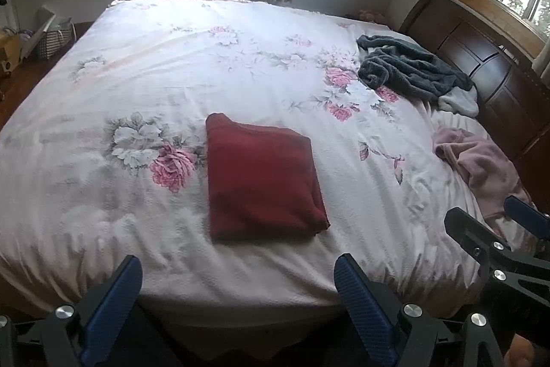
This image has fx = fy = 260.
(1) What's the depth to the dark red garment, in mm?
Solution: 534 mm
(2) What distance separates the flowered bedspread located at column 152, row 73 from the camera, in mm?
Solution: 789 mm
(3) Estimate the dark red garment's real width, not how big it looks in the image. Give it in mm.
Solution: 242 mm
